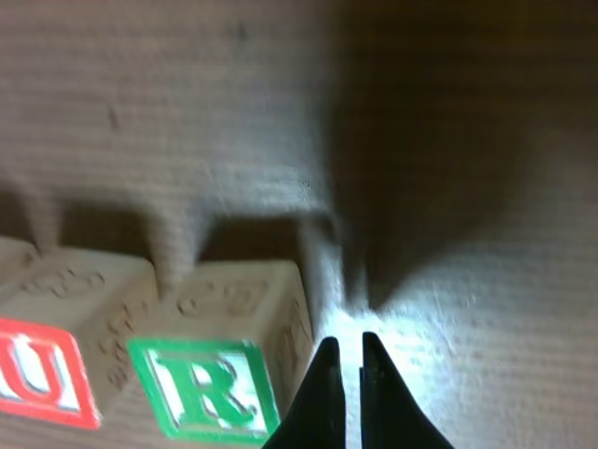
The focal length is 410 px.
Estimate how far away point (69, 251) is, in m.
0.112
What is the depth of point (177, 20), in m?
0.084
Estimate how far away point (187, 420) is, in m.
0.089
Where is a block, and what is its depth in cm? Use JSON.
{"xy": [42, 332], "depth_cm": 8.6}
